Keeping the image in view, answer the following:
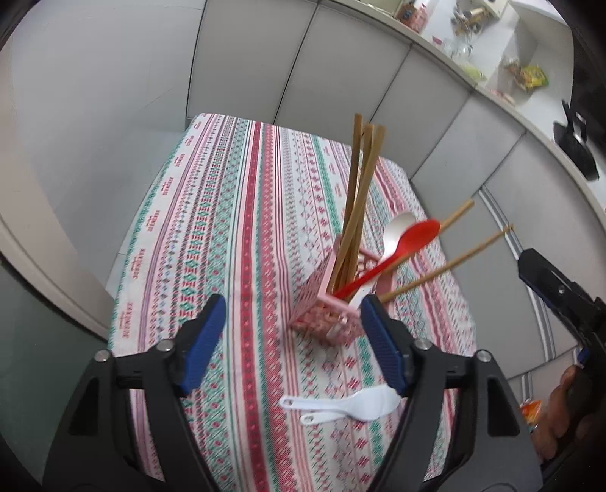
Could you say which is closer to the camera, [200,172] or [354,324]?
[354,324]

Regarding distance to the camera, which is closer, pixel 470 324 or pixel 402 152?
pixel 470 324

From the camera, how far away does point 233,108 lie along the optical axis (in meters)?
0.835

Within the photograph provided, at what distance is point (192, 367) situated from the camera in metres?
0.067

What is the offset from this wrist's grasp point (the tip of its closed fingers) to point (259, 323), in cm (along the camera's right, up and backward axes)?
(-3.6, -5.2, -10.3)

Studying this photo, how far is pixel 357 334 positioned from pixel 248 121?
47.5 cm

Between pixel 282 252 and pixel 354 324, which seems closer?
pixel 354 324

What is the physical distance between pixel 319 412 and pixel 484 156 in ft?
3.576

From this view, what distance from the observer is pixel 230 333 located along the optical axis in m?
0.216

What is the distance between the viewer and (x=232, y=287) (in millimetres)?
245

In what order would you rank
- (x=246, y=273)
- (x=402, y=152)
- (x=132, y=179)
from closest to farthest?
(x=246, y=273) → (x=132, y=179) → (x=402, y=152)

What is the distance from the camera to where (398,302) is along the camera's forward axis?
30.9 centimetres

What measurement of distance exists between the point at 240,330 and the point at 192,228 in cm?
14.1

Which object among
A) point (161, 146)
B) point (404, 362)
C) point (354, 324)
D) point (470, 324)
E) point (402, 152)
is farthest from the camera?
point (402, 152)

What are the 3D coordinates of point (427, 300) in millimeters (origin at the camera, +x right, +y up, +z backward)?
(220, -98, -329)

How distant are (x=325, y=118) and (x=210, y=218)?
844mm

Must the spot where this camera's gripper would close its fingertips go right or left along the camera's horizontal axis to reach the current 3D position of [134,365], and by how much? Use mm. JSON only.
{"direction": "left", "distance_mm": 56}

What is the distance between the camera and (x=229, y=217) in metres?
0.304

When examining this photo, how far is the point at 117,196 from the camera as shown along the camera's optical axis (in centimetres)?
43.5

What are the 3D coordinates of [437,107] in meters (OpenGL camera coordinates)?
(0.694, 0.643, -0.830)

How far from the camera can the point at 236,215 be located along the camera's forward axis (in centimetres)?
30.9

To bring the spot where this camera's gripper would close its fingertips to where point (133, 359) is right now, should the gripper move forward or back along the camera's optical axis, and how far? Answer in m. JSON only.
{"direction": "back", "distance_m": 0.069}

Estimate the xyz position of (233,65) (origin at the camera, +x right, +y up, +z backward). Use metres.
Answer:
(-0.225, 0.662, -0.674)

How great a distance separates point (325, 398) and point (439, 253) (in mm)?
375

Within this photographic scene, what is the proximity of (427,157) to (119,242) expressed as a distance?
1.418 m

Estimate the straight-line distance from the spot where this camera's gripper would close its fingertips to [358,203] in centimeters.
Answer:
9.2

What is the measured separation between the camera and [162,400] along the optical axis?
1.84 inches
